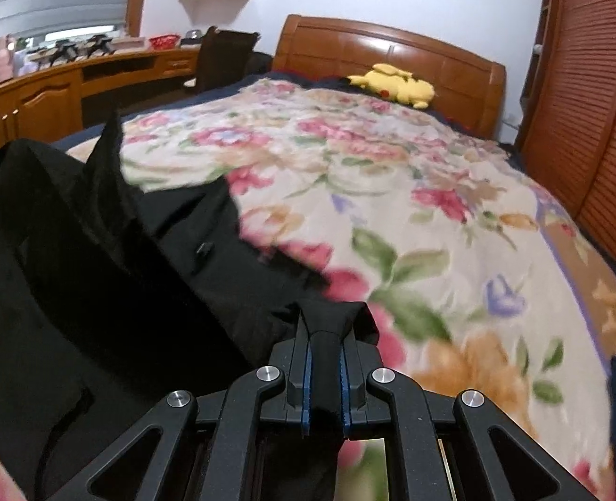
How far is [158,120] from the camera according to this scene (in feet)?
2.501

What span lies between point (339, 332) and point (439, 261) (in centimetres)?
30.7

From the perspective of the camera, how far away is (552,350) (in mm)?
243

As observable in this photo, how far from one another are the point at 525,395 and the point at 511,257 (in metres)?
0.263

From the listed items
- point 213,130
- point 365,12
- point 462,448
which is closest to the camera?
point 462,448

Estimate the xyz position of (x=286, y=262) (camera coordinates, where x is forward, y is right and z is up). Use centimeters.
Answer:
(30.1, -2.2, -1.2)

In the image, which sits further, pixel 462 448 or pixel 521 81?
pixel 521 81

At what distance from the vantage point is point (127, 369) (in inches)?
6.61

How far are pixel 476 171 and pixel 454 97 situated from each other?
0.988 m

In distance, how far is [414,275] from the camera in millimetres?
334

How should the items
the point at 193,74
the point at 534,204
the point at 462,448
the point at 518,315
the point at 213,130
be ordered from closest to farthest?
the point at 462,448 → the point at 518,315 → the point at 534,204 → the point at 213,130 → the point at 193,74

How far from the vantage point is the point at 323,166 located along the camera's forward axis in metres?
0.573

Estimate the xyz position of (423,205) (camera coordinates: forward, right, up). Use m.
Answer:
(0.495, 0.210, 0.081)

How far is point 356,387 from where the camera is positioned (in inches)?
2.86

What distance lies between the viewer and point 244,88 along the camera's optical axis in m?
1.301

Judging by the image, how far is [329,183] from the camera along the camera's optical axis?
516 millimetres

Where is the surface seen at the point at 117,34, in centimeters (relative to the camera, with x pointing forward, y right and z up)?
(116.4, -125.8, 136.3)

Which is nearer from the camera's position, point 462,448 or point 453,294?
point 462,448

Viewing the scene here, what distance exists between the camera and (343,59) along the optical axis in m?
1.479

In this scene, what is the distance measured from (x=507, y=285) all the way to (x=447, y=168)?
494mm

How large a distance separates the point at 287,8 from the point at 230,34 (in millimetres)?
757

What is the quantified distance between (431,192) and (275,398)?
1.859 ft

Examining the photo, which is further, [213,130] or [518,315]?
[213,130]
